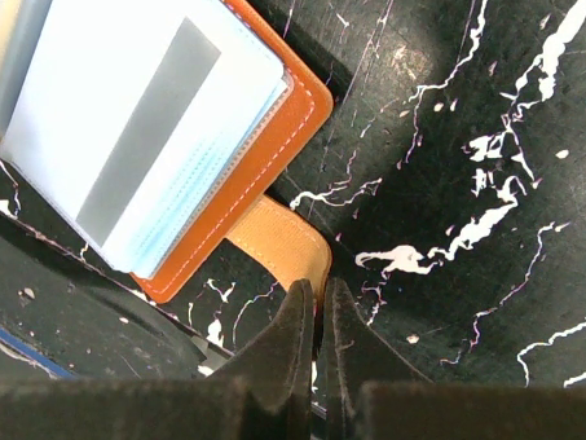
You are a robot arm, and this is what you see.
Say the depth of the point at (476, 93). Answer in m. 0.12 m
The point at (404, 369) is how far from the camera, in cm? 8 cm
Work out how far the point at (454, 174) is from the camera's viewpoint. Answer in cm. 13 cm
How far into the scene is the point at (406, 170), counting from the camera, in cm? 14 cm
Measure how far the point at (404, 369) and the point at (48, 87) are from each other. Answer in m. 0.13 m
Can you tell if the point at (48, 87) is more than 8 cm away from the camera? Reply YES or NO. YES
